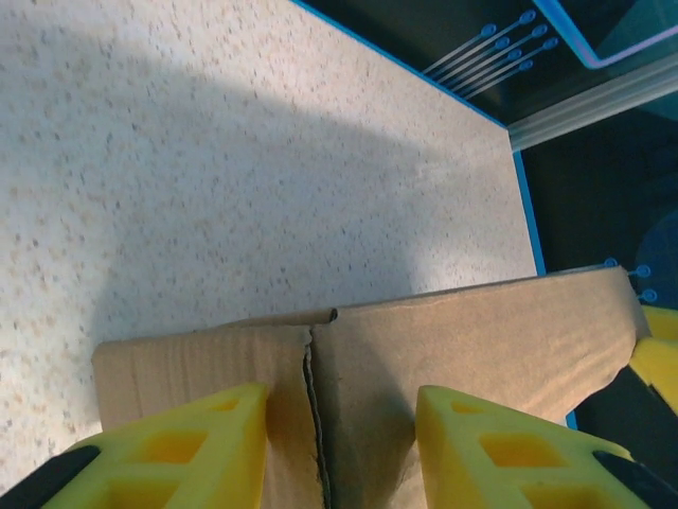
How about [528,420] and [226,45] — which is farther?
[226,45]

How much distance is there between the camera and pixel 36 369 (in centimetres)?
19.3

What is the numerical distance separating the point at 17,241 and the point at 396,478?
0.678ft

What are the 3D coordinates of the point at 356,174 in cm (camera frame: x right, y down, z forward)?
(1.7, -7.5, 39.1)

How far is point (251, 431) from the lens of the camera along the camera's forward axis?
75 millimetres

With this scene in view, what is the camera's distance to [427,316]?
0.400 ft

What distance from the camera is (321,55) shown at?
0.39 metres

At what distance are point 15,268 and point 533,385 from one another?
0.24 metres

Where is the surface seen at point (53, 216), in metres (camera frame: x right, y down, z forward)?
(-0.147, -0.019, 0.211)

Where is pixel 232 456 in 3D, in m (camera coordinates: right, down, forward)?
(-0.017, 0.032, 0.064)

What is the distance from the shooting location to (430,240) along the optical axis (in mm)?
456

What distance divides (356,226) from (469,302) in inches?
9.47

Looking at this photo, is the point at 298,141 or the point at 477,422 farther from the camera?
the point at 298,141

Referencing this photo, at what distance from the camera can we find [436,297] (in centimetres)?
12.9

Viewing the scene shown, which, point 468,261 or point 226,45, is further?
point 468,261

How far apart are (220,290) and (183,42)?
0.18 meters

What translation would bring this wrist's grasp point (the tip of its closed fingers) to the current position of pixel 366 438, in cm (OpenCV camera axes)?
(0.5, 0.8, 0.1)

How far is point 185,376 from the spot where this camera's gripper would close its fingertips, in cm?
6.7

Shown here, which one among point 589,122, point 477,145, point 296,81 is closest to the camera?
point 296,81

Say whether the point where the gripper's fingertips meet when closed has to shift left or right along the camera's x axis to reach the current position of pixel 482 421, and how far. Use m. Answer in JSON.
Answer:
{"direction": "right", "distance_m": 0.024}

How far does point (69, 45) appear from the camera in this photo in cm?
23.4

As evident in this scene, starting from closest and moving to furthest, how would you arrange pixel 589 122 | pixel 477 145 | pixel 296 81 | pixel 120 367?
pixel 120 367 < pixel 296 81 < pixel 477 145 < pixel 589 122

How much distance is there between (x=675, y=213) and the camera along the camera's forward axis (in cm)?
58.4

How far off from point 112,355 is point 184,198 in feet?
0.37

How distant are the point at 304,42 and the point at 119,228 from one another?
25.0 cm

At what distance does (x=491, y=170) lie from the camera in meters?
0.61

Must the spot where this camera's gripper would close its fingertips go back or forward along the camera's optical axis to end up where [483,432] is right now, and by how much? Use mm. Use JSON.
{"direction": "back", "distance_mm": 24}
